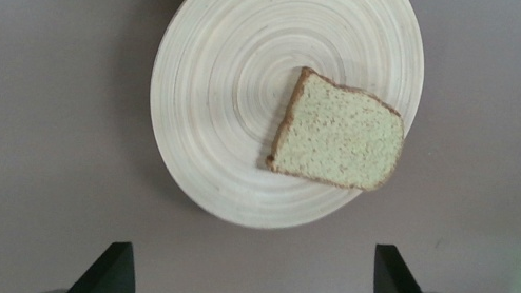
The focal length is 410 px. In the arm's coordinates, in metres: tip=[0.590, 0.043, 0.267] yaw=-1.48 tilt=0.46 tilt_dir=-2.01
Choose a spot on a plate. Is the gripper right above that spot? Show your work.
Plate: pixel (291, 4)
Spot straight below the gripper: (164, 110)
Offset right in the picture ~ 0.134 m
Offset up in the picture ~ 0.088 m
Picture right, in the arm's axes = (cos(yaw), sin(yaw)) = (cos(-1.48), sin(-1.48)) = (0.091, -0.996)
Picture up, in the arm's axes = (-sin(yaw), cos(yaw)) = (0.996, 0.091)
Move = offset right * picture right + offset up * picture up = 0.134 * (0.091, -0.996) + 0.088 * (0.996, 0.091) = (0.100, -0.125) m
Goal = tip + move = (0.590, 0.043) + (0.100, -0.125) = (0.690, -0.082) m
Length of the move = sqrt(0.100**2 + (-0.125)**2) = 0.160 m
Lined up (within 0.02 m)? 0.160 >= 0.02, so no
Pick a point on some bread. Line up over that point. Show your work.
Bread: pixel (338, 138)
Spot straight below the gripper: (164, 110)
Offset right in the picture ~ 0.182 m
Offset up in the picture ~ -0.058 m
Picture right, in the arm's axes = (cos(yaw), sin(yaw)) = (cos(-1.48), sin(-1.48)) = (0.091, -0.996)
Picture up, in the arm's axes = (-sin(yaw), cos(yaw)) = (0.996, 0.091)
Move = offset right * picture right + offset up * picture up = 0.182 * (0.091, -0.996) + (-0.058) * (0.996, 0.091) = (-0.041, -0.187) m
Goal = tip + move = (0.590, 0.043) + (-0.041, -0.187) = (0.549, -0.144) m
Length of the move = sqrt((-0.041)**2 + (-0.187)**2) = 0.191 m
Lined up to begin with (within 0.02 m)? 0.191 >= 0.02, so no
